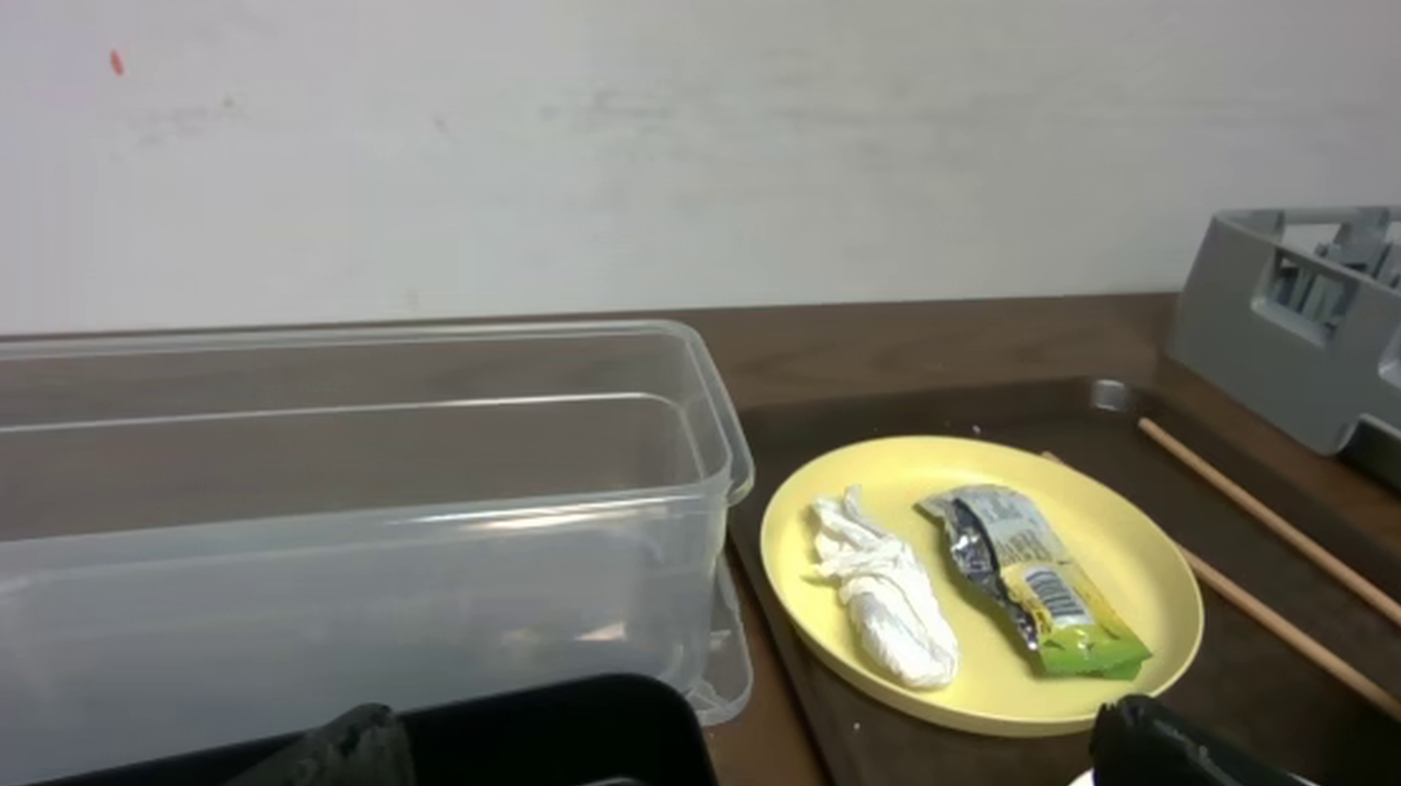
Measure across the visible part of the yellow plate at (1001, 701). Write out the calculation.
True size ≈ 17.9 cm
Edge pixels: (767, 516), (1190, 657)
Size in pixels = √((1190 − 767)² + (657 − 516)²) = 446 px
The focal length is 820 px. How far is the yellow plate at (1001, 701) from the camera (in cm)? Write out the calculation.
Depth = focal length × true size / size in pixels = 820 × 17.9 / 446 = 32.9 cm
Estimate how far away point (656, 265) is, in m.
0.592
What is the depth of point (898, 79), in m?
0.561
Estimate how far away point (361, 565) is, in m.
0.234
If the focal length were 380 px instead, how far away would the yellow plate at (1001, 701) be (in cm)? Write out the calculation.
Depth = focal length × true size / size in pixels = 380 × 17.9 / 446 = 15.3 cm
